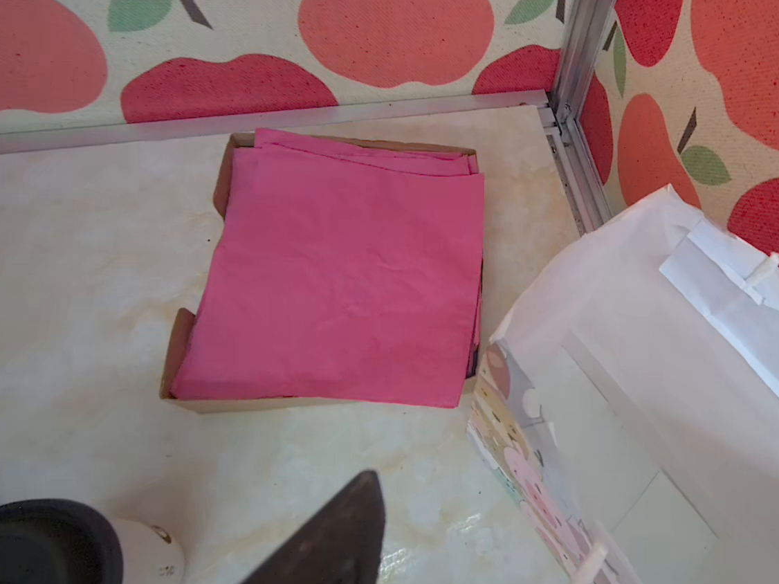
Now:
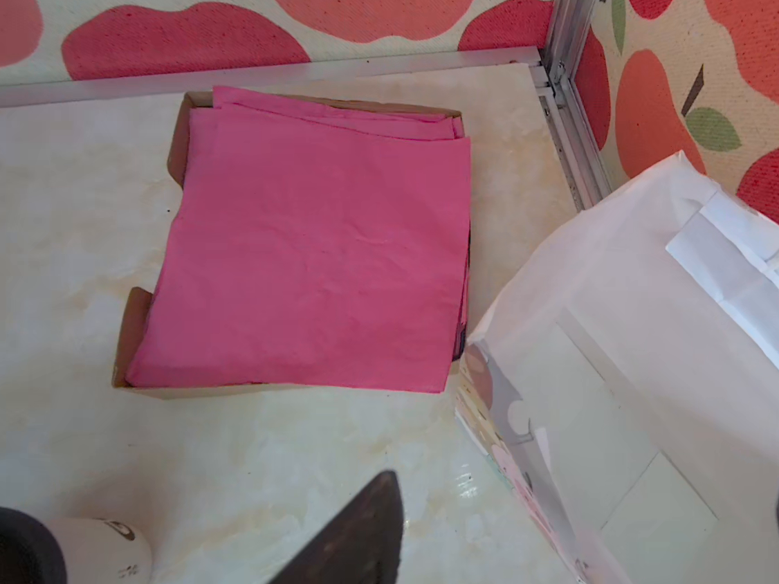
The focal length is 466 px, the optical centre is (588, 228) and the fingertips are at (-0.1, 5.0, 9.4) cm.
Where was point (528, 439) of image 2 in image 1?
[540, 422]
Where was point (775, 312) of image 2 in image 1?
[755, 325]
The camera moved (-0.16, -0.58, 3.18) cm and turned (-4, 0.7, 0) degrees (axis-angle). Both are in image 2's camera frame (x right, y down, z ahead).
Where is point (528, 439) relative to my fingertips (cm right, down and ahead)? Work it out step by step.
Match in image 1: (540, 422)
Lens distortion: small
Without the rotation = (540, 422) rotated by (4, -0.7, 0) degrees = (536, 385)
Parallax in y = 385 - 439 = -54 px
Pixels from centre = 385 - 228 = 157 px
Depth = (focal length * move down - pixels from centre * move ahead) / parallax = (466 * (-0.58) - 157 * 3.18) / (-54) = (-270.28 - 499.26) / (-54) = -769.54 / (-54) = 14.3 cm
Right of the camera ~ -1.8 cm
Down from the camera ~ 6.1 cm
Offset = (right, down, depth) - fingertips = (-1.8, 6.1, 14.3) - (-0.1, 5.0, 9.4) = (-1.7, 1.1, 4.9) cm
Between the fingers? no
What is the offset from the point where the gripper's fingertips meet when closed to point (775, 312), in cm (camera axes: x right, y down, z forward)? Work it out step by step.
Match in image 1: (755, 325)
Lens distortion: small
Without the rotation = (755, 325) rotated by (4, -0.7, 0) degrees = (747, 291)
Parallax in x = 747 - 775 = -28 px
Pixels from centre = 747 - 588 = 159 px
Depth = (focal length * move right - pixels from centre * move ahead) / parallax = (466 * (-0.16) - 159 * 3.18) / (-28) = (-74.56 - 505.62) / (-28) = -580.18 / (-28) = 20.7 cm
Right of the camera ~ 8.3 cm
Down from the camera ~ 3.5 cm
Offset = (right, down, depth) - fingertips = (8.3, 3.5, 20.7) - (-0.1, 5.0, 9.4) = (8.4, -1.5, 11.3) cm
Between the fingers? no
